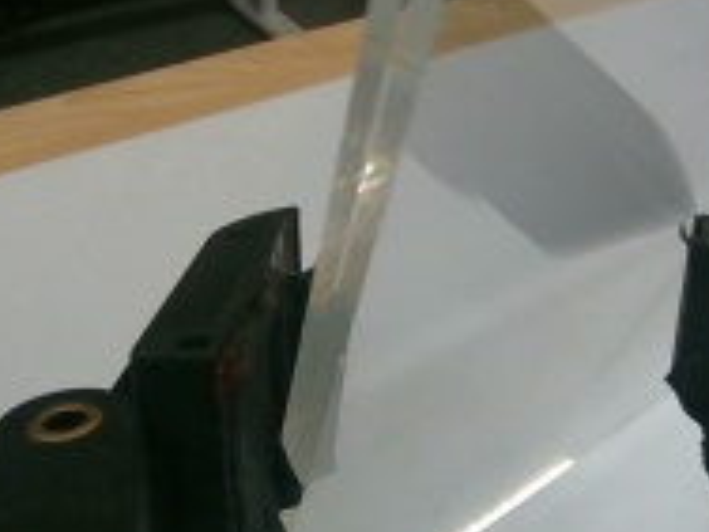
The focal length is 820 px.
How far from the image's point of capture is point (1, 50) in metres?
1.834

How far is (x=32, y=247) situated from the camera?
26.6 cm

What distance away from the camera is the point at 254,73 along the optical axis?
1.290 feet

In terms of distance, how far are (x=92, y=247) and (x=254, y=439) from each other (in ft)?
0.650

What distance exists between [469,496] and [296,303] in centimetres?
10.7

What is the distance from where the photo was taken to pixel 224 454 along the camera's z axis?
0.251 ft

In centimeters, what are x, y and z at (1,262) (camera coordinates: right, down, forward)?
(-10.8, -0.1, 26.1)

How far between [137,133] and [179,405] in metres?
0.289

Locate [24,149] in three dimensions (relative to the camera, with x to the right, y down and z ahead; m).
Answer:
(-0.130, -0.047, 0.336)

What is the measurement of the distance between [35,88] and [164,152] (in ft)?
5.049

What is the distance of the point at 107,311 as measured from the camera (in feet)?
0.800

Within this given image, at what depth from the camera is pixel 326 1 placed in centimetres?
208.8

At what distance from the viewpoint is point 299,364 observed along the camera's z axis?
0.097 m

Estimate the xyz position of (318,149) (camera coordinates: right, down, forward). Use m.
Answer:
(-0.013, -0.045, 0.315)

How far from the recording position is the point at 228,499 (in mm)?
78

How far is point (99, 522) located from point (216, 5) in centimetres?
213.3

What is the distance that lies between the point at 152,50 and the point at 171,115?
1.599 m

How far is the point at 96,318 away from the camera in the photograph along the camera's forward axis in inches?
9.52
